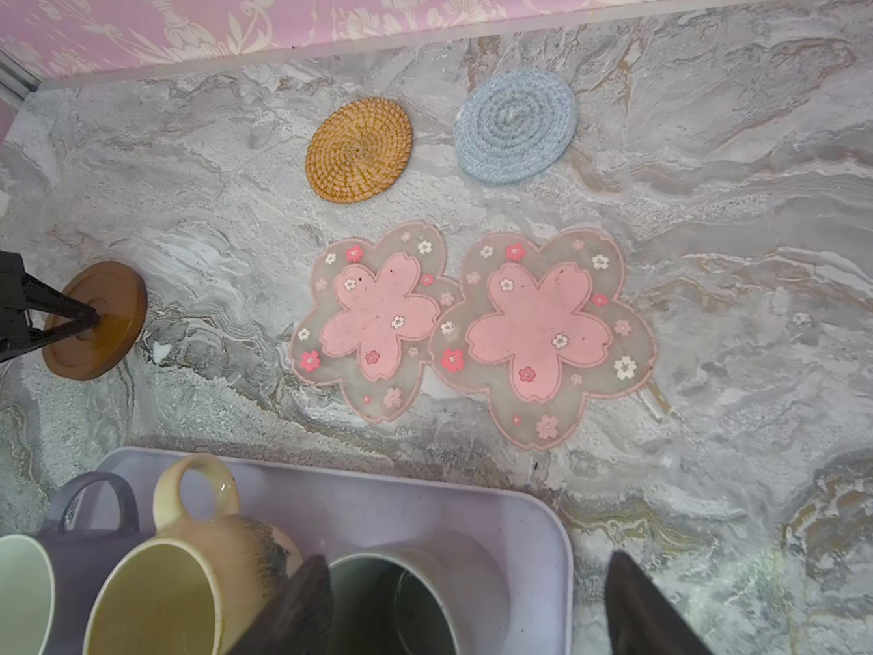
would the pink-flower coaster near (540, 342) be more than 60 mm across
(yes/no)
yes
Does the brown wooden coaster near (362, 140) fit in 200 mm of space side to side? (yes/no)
yes
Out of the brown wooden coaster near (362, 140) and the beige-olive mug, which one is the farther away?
brown wooden coaster
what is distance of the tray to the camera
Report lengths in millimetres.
307
